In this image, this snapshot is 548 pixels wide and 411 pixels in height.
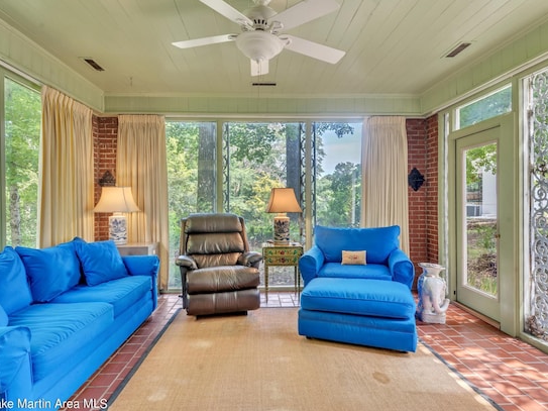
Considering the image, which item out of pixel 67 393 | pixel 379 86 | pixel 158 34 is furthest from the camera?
pixel 379 86

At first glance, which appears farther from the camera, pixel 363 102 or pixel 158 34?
pixel 363 102

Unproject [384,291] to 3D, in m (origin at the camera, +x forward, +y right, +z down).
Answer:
(2.64, 0.91, 0.71)

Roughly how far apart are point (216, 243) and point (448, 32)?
10.1 ft

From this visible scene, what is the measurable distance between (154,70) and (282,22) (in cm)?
204

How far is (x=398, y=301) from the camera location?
255cm

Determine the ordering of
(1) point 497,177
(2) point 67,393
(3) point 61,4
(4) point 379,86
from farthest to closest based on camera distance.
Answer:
(4) point 379,86 > (1) point 497,177 > (3) point 61,4 > (2) point 67,393

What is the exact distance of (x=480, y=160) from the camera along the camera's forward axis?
344 cm

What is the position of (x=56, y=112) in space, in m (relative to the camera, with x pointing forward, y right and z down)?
(3.24, -2.23, -0.95)

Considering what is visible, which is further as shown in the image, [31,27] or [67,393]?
[31,27]

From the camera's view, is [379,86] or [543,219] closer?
[543,219]

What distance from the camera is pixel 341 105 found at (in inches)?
172

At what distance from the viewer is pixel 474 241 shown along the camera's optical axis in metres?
3.56

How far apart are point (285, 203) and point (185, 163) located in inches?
61.0

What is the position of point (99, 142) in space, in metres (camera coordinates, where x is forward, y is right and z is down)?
(4.23, -2.33, -0.83)

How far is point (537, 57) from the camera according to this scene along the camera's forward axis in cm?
261

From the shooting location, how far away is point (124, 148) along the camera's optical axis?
4182 mm

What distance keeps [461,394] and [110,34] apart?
12.3ft

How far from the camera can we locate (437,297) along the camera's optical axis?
10.7 ft

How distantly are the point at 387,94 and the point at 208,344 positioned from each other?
377 cm

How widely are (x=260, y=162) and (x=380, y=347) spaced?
9.07ft

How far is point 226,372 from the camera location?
7.50ft

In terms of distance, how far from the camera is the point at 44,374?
1.66 m
